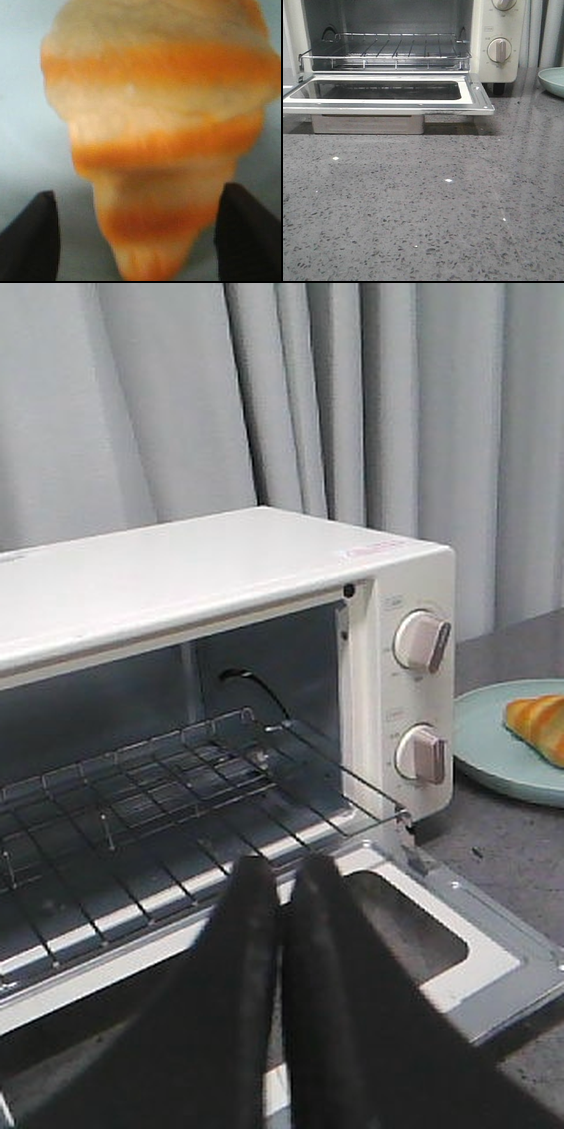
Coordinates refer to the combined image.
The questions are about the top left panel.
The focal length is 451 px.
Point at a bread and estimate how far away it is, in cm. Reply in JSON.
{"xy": [161, 80], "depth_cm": 12.7}
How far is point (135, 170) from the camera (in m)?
0.133
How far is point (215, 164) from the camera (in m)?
0.137
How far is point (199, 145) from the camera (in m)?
0.132
